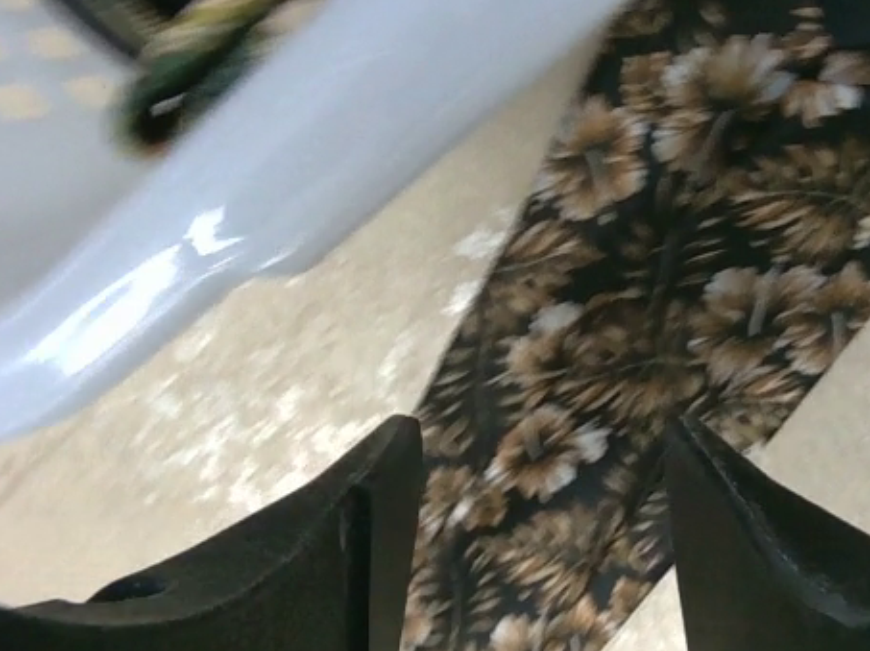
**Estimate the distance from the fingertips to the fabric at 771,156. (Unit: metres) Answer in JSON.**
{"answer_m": 0.069}

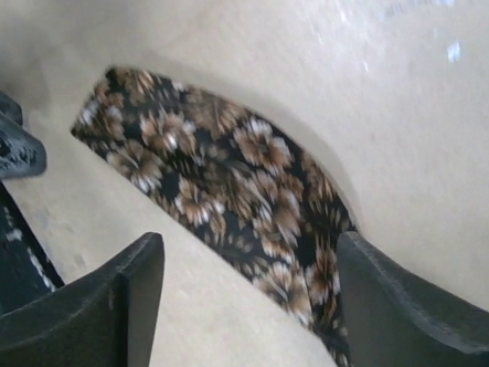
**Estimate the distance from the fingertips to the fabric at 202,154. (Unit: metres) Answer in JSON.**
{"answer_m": 0.086}

